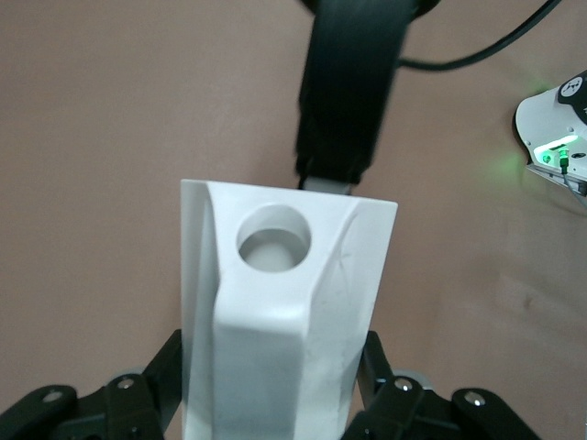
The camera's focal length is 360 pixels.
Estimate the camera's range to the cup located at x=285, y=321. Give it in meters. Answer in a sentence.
The estimated depth of the cup located at x=285, y=321 from the camera is 0.10m.
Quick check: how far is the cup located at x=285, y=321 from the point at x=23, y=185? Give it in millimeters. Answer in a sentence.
The segment joining the cup located at x=285, y=321 and the point at x=23, y=185 has a length of 528mm.
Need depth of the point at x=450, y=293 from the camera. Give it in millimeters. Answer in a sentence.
The estimated depth of the point at x=450, y=293 from the camera is 616mm.
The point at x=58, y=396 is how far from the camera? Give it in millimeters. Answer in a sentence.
In camera coordinates, the point at x=58, y=396 has a depth of 103mm.
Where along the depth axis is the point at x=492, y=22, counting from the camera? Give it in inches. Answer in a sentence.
In this image, the depth of the point at x=492, y=22 is roughly 31in.
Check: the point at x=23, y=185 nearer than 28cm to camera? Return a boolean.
False
